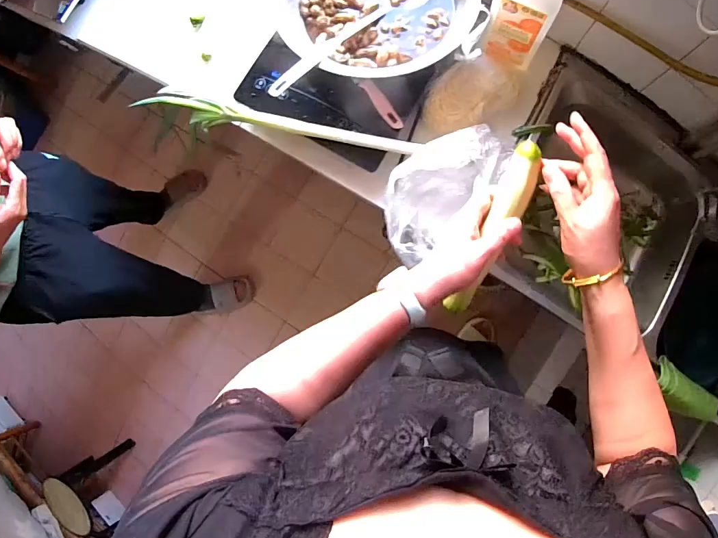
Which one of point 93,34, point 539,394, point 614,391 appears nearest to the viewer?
point 614,391

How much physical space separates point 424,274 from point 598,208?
19.4 centimetres

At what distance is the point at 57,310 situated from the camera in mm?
680

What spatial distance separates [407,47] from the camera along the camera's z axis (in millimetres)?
602

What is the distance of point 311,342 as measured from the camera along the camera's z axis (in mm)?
423

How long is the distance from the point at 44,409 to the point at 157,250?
45.61 inches

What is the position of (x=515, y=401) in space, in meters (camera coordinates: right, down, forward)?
(0.137, 0.118, 0.340)

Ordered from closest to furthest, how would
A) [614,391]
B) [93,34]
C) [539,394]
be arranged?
[614,391]
[93,34]
[539,394]

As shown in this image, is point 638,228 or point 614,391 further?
point 638,228

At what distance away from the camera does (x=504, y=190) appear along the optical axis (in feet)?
1.419

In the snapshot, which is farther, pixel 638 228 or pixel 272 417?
pixel 638 228

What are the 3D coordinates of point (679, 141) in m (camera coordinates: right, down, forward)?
(0.622, -0.232, 0.609)

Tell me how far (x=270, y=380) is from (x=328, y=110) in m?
0.446

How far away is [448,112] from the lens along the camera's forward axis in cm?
63.1

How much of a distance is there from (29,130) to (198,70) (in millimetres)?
1586

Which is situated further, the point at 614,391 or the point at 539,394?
the point at 539,394

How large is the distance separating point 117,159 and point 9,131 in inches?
52.15

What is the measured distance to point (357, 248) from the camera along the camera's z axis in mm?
1481

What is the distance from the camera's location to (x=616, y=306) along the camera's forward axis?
1.123ft

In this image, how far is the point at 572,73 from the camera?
0.642 meters

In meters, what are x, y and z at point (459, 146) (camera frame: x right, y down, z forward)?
(0.138, -0.166, 0.547)

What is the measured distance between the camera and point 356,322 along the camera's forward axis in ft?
1.404

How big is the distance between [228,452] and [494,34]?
0.674 m
